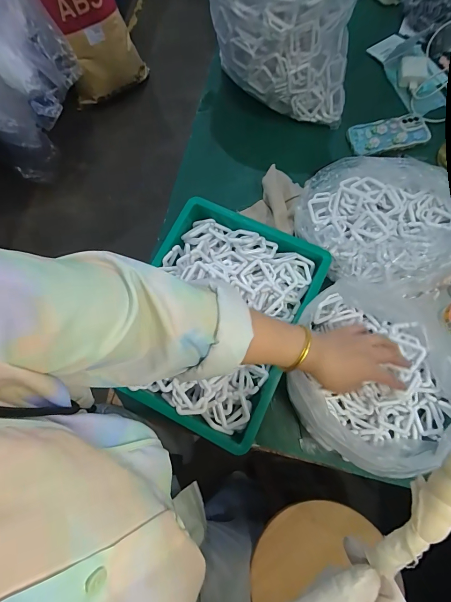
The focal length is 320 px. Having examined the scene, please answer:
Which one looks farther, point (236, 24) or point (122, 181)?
point (122, 181)

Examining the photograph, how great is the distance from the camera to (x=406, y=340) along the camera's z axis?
0.462m

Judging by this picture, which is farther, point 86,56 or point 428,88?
point 86,56

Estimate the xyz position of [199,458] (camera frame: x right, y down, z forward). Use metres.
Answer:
(-0.096, 0.582, 1.168)

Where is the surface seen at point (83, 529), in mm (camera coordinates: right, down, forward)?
(-77, 124, 171)

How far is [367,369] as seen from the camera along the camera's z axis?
1.338 feet

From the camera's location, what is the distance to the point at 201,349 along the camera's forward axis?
30.2 centimetres

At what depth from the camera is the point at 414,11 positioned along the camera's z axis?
0.760m

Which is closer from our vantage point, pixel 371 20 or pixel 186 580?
pixel 186 580

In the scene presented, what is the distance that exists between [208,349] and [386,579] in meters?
0.209

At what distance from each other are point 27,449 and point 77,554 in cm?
6.0

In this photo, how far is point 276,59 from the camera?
58.5 cm

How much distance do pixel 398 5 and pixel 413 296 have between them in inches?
32.03

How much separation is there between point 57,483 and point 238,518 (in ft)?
2.327

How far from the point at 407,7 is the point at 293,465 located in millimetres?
1373

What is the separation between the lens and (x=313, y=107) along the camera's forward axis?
0.666 metres

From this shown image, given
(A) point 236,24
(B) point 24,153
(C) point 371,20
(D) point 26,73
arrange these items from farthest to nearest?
(B) point 24,153 > (D) point 26,73 > (C) point 371,20 > (A) point 236,24

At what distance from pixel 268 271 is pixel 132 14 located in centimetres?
244.7

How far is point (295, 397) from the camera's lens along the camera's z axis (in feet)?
1.518

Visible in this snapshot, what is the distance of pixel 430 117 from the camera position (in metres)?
0.685

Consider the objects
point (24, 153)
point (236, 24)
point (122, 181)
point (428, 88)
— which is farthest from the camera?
point (122, 181)

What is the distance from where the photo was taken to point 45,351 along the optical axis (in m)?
0.193

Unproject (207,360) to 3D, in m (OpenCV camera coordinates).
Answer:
(-0.018, 0.058, 0.309)
